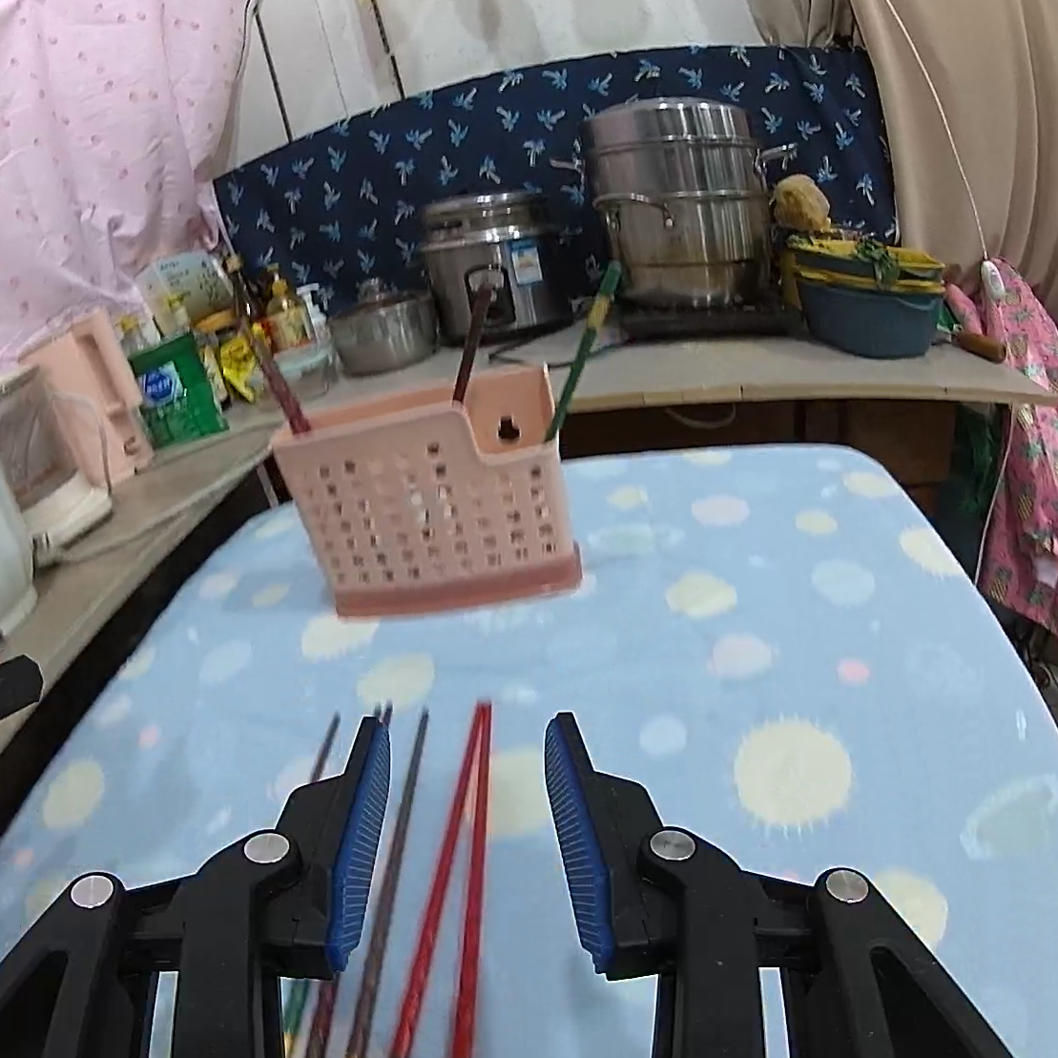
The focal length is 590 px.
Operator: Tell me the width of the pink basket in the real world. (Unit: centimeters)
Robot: 17.9 cm
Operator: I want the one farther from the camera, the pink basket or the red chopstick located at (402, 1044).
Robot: The pink basket
